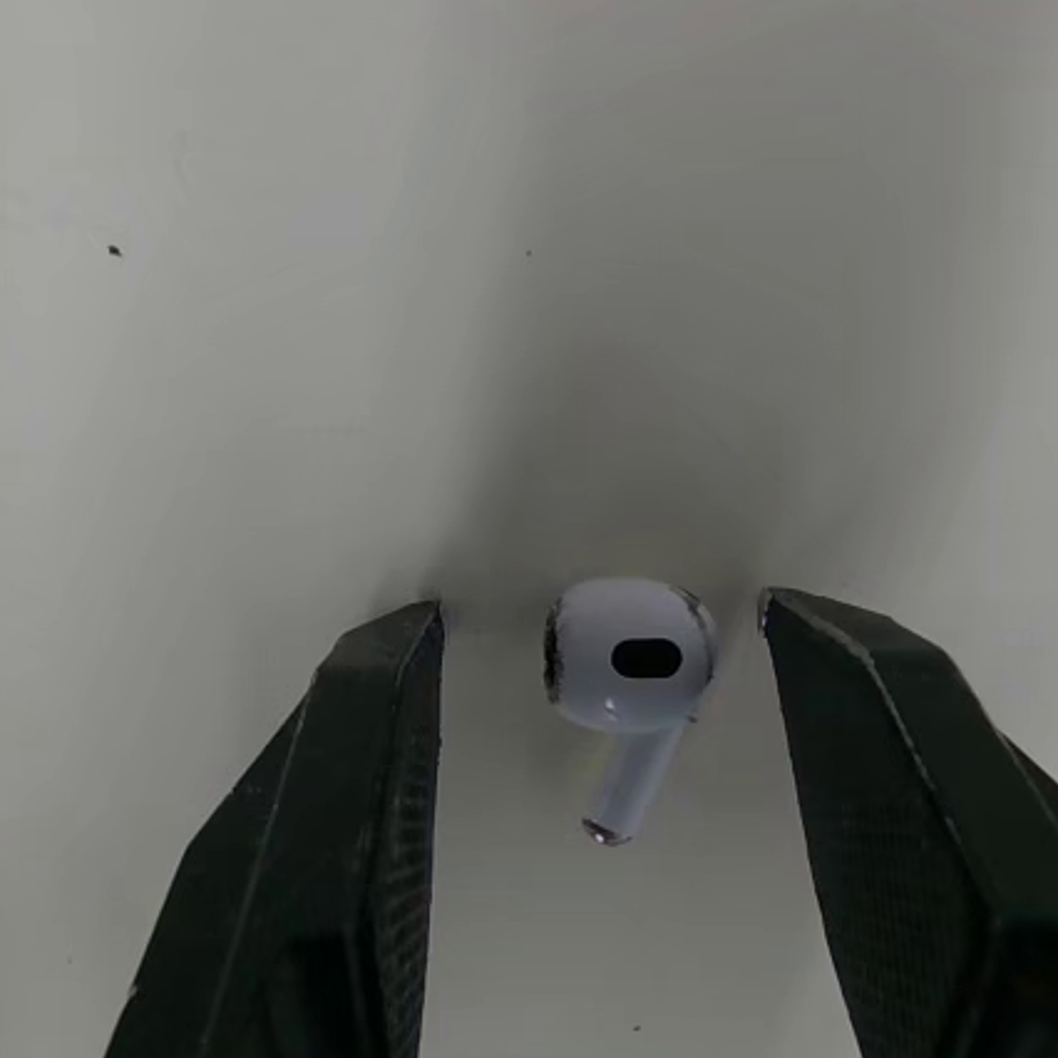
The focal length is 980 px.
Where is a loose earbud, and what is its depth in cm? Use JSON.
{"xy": [629, 664], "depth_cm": 9.5}
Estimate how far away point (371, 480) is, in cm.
9.3
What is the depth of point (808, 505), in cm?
9.6
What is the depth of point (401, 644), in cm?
7.7
